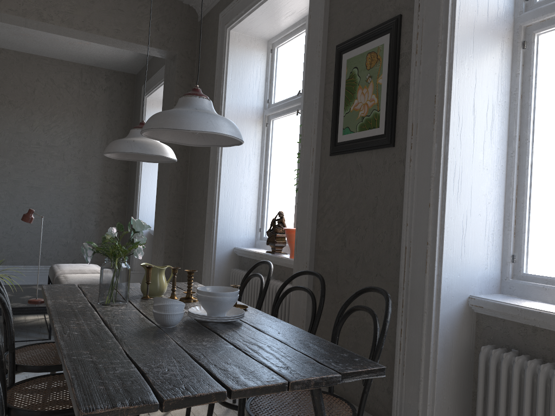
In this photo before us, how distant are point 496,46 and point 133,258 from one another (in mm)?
5847

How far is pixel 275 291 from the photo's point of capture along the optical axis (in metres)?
3.37

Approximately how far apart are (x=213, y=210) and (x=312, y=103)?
1.66m

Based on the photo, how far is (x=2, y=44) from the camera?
6486mm

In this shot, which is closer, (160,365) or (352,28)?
(160,365)

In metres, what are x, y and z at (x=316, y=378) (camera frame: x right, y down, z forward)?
(0.05, 0.49, 1.38)

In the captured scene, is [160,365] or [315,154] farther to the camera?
[315,154]

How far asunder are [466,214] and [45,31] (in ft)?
13.9

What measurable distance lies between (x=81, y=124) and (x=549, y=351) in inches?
278

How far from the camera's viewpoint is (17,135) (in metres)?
6.75

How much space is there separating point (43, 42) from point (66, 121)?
1173 mm

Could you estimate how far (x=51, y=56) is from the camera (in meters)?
6.90

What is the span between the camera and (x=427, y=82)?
202 cm

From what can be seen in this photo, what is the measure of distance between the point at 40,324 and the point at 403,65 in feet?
14.1

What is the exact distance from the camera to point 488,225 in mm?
2060

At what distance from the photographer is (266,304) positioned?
3455mm

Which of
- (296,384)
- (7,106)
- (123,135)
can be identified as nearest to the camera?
(296,384)

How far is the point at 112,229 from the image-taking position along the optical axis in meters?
2.31

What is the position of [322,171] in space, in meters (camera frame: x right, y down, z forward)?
(0.14, -0.21, 2.73)

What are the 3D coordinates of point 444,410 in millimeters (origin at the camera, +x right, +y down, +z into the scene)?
(588, 816, 1934)

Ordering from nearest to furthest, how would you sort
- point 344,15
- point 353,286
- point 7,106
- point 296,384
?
1. point 296,384
2. point 353,286
3. point 344,15
4. point 7,106

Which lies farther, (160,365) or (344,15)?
(344,15)

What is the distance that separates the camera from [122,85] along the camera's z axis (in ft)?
24.5
